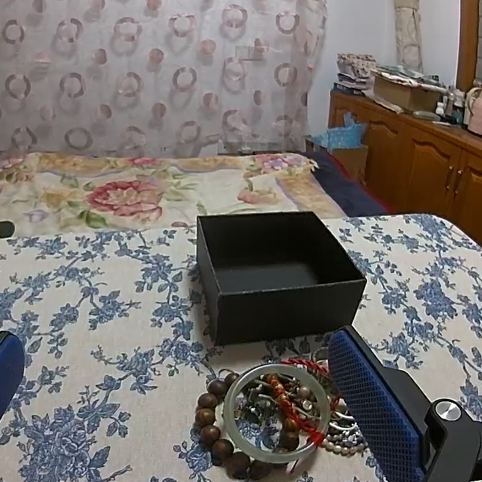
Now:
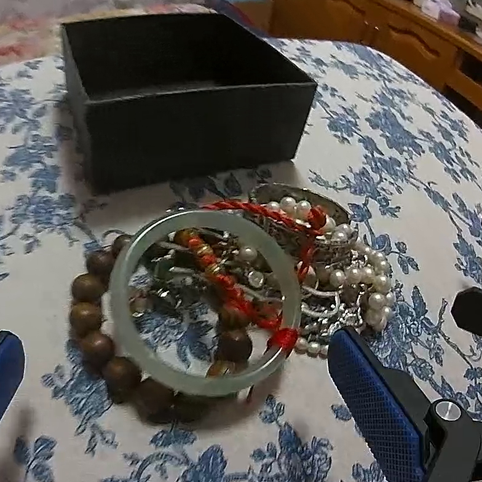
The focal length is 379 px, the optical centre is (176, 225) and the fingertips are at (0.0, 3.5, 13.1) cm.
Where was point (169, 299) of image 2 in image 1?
[255, 412]
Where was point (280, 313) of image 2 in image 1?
[317, 425]
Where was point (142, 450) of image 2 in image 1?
out of view
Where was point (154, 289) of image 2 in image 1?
[247, 406]
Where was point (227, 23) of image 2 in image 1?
[316, 224]
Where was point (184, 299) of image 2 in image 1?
[264, 413]
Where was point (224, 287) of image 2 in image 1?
[288, 408]
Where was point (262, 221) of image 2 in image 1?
[316, 372]
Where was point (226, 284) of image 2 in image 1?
[289, 406]
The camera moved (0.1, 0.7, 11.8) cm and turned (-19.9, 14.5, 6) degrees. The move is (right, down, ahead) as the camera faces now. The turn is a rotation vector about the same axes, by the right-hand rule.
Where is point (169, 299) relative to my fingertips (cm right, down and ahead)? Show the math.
Same point in image 1: (255, 412)
Lens distortion: too large to triangulate
Depth by eye ~ 15.5 cm
Right of the camera = (x - centre x) * depth / focal length = (169 - 176) * 15.5 / 379 = -0.3 cm
Down from the camera = (y - centre y) * depth / focal length = (299 - 225) * 15.5 / 379 = 3.0 cm
Offset = (right, down, depth) - fingertips = (-0.3, 3.0, 15.5) - (0.0, 3.5, 13.1) = (-0.3, -0.5, 2.4) cm
Between the fingers? no
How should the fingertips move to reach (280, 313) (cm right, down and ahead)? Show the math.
Same point in image 1: (317, 425)
Lens distortion: too large to triangulate
Depth by eye ~ 13.8 cm
Right of the camera = (x - centre x) * depth / focal length = (280 - 176) * 13.8 / 379 = 3.8 cm
Down from the camera = (y - centre y) * depth / focal length = (313 - 225) * 13.8 / 379 = 3.2 cm
Offset = (right, down, depth) - fingertips = (3.8, 3.2, 13.8) - (0.0, 3.5, 13.1) = (3.8, -0.3, 0.7) cm
Between the fingers? maybe
